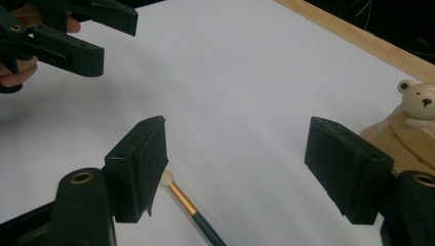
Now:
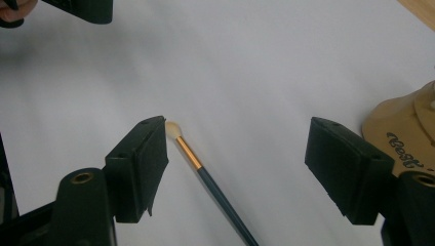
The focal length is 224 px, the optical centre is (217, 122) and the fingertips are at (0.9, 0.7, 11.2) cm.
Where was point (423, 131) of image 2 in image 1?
[407, 149]
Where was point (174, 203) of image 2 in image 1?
out of view
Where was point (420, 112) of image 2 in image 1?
[398, 131]
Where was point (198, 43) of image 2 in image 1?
[185, 94]
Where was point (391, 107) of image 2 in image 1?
[373, 132]
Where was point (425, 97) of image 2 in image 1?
[398, 117]
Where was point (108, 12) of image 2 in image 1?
[99, 66]
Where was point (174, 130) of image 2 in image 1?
[167, 177]
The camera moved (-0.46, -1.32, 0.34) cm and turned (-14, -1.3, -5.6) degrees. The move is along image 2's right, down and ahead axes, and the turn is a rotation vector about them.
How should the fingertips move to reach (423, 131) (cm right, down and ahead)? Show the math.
Same point in image 1: (407, 149)
Lens distortion: small
Corrected for the turn = (407, 149) rotated by (14, 1.3, 5.6) degrees = (413, 113)
Disparity in y = 113 - 131 = -18 px
Pixels from centre = 113 - 122 = -9 px
Depth = (focal length * move down - pixels from centre * move ahead) / disparity = (224 * (-1.32) - (-9) * 0.34) / (-18) = (-295.68 - (-3.06)) / (-18) = -292.62 / (-18) = 16.3 cm
Right of the camera: about 15.2 cm
Down from the camera: about 0.7 cm
From the fingertips = (right, down, depth) - fingertips = (15.2, 0.7, 16.3) - (0.9, 0.7, 11.2) = (14.3, 0.0, 5.1) cm
Is that point where the fingertips would close? no
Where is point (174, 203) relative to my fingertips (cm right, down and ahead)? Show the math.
Same point in image 1: out of view, so can't triangulate
Depth by eye: about 18.7 cm
Right of the camera = (x - centre x) * depth / focal length = (174 - 217) * 18.7 / 224 = -3.6 cm
Down from the camera = (y - centre y) * depth / focal length = (203 - 122) * 18.7 / 224 = 6.8 cm
From the fingertips = (right, down, depth) - fingertips = (-3.6, 6.8, 18.7) - (0.9, 0.7, 11.2) = (-4.5, 6.1, 7.5) cm
Is that point where the fingertips would close? no
